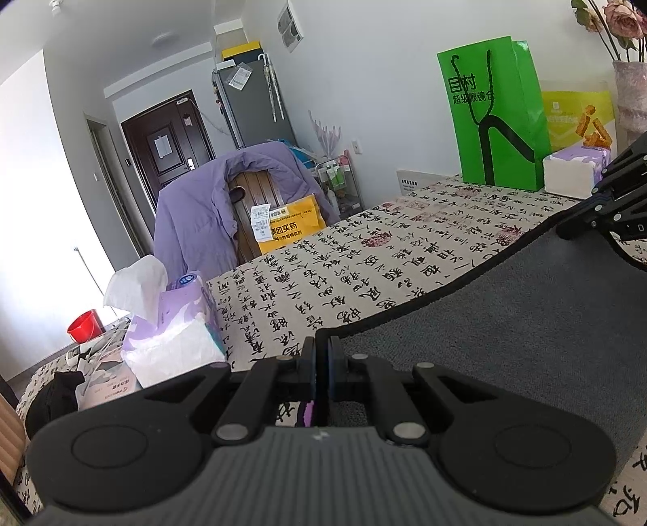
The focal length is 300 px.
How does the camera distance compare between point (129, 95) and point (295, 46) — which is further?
point (129, 95)

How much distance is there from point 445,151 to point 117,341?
1.256 meters

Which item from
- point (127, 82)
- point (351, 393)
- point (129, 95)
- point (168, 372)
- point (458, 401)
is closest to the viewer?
point (458, 401)

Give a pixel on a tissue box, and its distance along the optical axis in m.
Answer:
(170, 323), 0.260 m

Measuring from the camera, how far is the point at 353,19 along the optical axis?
110.8 centimetres

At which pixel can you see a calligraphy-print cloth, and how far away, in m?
[363, 262], 0.391 m

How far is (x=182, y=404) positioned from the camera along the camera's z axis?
0.212ft

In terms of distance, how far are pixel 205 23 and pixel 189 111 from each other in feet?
4.805

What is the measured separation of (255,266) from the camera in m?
0.495

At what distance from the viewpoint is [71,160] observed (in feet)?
5.867

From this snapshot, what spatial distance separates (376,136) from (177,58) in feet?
11.877

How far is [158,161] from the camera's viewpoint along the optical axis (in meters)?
3.843

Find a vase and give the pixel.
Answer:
(631, 96)

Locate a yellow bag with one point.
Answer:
(578,117)

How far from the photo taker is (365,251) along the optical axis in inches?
16.34

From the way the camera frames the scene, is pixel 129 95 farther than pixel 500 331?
Yes

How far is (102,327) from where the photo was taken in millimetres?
2219

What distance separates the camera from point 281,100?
263.1 cm

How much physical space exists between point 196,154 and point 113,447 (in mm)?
4733

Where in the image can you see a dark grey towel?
(505, 323)

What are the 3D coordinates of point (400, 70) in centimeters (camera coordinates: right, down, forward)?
(34.2, -86.1, 107.5)

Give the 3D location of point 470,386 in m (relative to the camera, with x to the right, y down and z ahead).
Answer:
(0.042, 0.033, 0.073)
